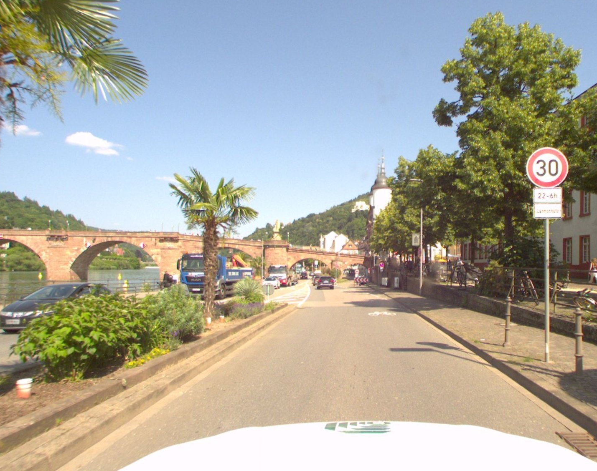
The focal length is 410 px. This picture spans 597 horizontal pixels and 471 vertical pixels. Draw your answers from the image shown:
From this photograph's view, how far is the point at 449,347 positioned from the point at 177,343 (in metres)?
4.94

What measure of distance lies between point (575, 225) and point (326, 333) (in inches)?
1174

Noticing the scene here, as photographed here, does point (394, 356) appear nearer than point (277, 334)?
Yes

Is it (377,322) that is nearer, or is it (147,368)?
(147,368)

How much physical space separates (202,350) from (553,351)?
19.6 feet

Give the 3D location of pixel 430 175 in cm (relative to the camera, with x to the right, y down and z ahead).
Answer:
(466, -205, 1386)

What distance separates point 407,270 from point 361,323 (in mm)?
26516

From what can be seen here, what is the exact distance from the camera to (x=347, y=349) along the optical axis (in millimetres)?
7628

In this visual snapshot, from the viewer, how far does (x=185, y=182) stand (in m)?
10.6

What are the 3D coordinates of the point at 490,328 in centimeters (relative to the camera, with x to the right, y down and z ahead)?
(449, 215, 883)

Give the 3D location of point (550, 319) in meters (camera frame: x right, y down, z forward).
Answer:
(5.69, 1.85, 8.34)

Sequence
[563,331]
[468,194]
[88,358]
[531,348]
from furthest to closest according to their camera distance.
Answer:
[468,194] > [563,331] > [531,348] > [88,358]

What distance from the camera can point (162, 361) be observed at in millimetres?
5912

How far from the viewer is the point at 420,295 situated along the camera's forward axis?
2411cm

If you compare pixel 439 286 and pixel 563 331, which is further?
pixel 439 286

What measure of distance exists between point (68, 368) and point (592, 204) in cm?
3418

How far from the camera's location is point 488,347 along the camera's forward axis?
6851 millimetres

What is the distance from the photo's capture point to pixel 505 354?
605 centimetres

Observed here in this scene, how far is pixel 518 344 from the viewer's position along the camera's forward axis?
268 inches

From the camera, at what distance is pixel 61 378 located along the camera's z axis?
5.22 metres

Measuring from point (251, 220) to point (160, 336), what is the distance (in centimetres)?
460

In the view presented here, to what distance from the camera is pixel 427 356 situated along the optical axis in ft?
22.0

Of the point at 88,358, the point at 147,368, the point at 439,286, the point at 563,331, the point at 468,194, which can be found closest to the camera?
the point at 88,358
